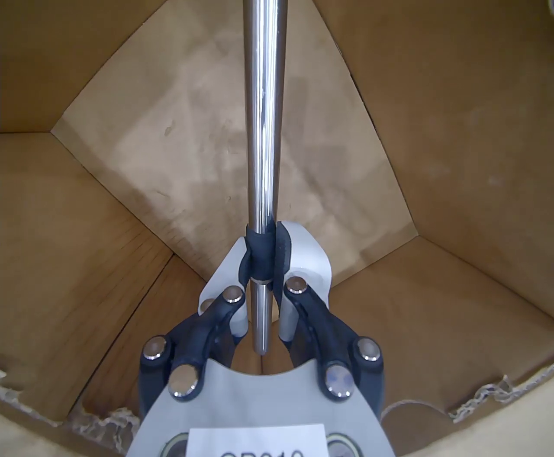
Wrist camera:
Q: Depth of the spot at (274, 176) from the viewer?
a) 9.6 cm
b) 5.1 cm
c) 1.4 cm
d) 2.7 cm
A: a)
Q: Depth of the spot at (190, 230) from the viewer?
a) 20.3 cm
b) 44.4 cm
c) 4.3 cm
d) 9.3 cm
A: a)
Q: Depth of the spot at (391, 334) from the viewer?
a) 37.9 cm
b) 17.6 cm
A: b)
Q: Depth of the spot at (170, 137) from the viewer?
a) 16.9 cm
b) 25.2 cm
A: a)
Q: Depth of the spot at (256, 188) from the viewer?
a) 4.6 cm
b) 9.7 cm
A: b)
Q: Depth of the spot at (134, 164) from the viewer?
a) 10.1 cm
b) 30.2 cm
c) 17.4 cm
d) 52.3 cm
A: c)
